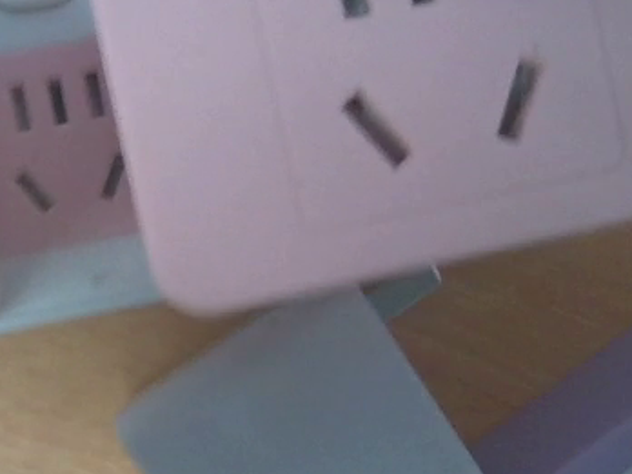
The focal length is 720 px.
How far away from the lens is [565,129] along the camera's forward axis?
6.9cm

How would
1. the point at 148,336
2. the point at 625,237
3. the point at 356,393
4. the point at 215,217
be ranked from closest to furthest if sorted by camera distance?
the point at 215,217 < the point at 356,393 < the point at 148,336 < the point at 625,237

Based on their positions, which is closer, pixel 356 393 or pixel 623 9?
pixel 623 9

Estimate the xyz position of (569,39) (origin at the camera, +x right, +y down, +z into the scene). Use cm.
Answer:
(2.3, -1.8, 6.9)

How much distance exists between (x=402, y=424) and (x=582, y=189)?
0.227 ft

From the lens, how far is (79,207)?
0.115 m

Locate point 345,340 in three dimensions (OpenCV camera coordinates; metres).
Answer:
(0.005, 0.018, 0.127)

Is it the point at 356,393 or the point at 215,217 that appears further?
the point at 356,393

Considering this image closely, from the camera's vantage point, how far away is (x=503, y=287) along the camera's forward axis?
0.528ft

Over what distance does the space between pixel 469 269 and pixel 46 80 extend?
95 mm

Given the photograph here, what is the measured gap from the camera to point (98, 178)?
116 millimetres

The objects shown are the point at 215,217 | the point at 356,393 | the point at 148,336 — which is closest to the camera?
the point at 215,217

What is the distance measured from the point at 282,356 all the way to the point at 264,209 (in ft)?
0.221

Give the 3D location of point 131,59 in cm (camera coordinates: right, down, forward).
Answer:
(-1.6, -1.5, 6.2)

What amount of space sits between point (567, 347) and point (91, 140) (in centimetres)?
11.1

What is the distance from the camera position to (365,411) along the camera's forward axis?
12.5 centimetres

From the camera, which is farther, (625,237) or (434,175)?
(625,237)

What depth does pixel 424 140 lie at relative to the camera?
0.066 metres

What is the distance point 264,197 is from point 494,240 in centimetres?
2.1

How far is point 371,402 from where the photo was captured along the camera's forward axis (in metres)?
0.126

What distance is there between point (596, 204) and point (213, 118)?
0.118ft

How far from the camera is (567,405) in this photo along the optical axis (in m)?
0.150

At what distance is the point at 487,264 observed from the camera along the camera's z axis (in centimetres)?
16.1
